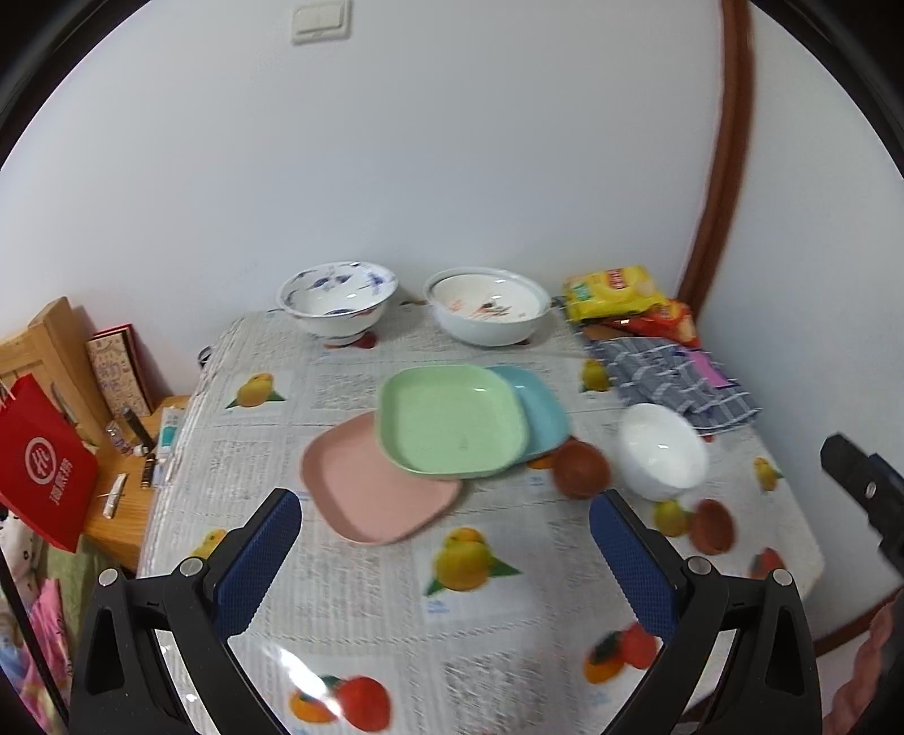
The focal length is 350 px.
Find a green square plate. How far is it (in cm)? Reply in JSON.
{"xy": [444, 419], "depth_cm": 36.6}
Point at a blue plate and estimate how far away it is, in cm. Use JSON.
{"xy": [547, 419], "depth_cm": 40.8}
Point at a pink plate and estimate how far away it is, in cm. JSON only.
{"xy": [372, 501], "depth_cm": 32.4}
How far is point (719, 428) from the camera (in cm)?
41.2
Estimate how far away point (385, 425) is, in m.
0.335
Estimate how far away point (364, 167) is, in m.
0.452
